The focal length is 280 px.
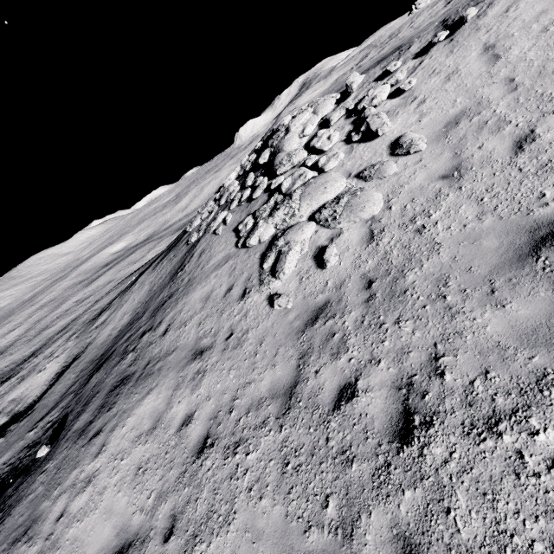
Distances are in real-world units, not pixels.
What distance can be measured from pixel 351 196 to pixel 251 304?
4.11 m

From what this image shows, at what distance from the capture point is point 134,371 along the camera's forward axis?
1015 centimetres

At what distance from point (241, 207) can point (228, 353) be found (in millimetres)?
8153

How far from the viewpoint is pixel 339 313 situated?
5824mm

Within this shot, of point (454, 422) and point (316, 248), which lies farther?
point (316, 248)

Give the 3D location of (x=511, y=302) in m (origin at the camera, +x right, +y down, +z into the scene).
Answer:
(3.31, 0.36, 3.92)

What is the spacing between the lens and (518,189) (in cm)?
497

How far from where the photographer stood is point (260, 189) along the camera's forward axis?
12133mm

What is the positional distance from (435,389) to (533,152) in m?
4.87

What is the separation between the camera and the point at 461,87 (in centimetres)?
752

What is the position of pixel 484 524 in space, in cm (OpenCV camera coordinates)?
(208, 248, 279)

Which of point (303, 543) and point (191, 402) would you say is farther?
point (191, 402)

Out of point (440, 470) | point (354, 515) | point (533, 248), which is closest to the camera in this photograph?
point (440, 470)

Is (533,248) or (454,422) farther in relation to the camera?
(533,248)

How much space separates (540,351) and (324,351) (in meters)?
3.13

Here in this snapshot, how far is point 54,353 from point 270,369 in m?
26.8

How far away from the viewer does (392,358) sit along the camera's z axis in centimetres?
448

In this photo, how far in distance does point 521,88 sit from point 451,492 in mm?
8135

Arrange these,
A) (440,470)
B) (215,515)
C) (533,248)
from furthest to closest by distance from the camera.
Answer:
(215,515) → (533,248) → (440,470)

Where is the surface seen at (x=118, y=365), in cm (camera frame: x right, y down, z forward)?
(-666, 372, 1161)

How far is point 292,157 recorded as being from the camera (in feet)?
36.6

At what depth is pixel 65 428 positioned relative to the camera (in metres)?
10.6

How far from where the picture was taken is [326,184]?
835cm
